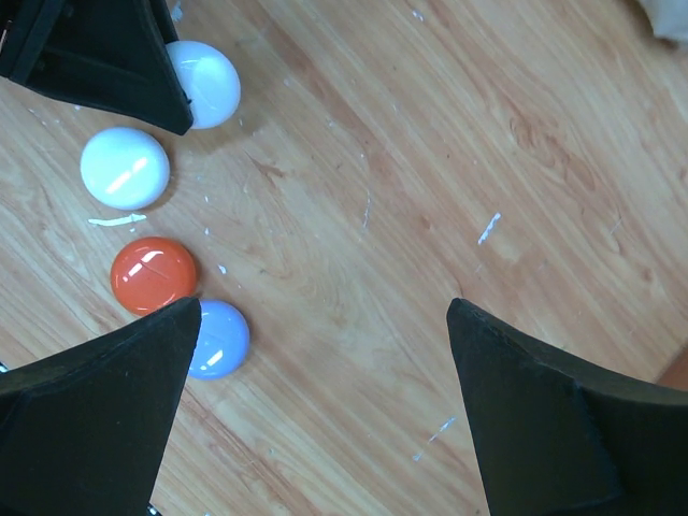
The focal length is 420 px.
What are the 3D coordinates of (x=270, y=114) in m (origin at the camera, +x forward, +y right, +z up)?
(0.274, -0.046, 0.092)

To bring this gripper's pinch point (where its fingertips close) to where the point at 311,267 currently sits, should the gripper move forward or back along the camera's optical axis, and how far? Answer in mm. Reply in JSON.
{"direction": "forward", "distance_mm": 132}

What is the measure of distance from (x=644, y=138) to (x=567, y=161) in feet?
0.223

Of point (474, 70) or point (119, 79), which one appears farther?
point (474, 70)

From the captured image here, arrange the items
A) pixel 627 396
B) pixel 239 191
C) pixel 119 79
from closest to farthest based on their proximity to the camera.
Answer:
1. pixel 627 396
2. pixel 119 79
3. pixel 239 191

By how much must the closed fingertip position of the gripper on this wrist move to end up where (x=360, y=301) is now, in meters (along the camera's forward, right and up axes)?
(0.137, 0.020, -0.012)

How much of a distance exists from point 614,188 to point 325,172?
0.219 meters

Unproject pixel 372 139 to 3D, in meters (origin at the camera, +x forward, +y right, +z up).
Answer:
(0.285, 0.022, 0.079)

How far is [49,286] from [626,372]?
1.349 ft

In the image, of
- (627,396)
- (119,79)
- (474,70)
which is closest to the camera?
(627,396)

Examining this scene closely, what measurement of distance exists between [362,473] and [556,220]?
0.751ft

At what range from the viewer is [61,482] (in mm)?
77

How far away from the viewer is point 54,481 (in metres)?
0.075

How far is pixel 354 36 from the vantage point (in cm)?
28.1

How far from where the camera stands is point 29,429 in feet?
0.226

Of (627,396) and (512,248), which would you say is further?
(512,248)

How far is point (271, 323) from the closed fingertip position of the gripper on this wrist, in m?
0.137

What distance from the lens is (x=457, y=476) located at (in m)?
0.300

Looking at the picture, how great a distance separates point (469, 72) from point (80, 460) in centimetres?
30.6

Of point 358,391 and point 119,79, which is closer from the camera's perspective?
point 119,79

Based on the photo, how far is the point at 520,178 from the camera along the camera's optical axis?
0.988 feet

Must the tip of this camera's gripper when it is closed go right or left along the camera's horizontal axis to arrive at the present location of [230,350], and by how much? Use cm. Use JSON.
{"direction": "left", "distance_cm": 6.1}

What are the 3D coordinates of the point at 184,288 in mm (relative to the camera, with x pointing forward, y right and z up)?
(251, -94, -20)

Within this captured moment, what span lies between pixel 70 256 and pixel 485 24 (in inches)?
12.57

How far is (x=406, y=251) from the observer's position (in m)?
0.290

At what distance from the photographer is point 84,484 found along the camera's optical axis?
84mm

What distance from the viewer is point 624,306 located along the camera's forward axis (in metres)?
0.317
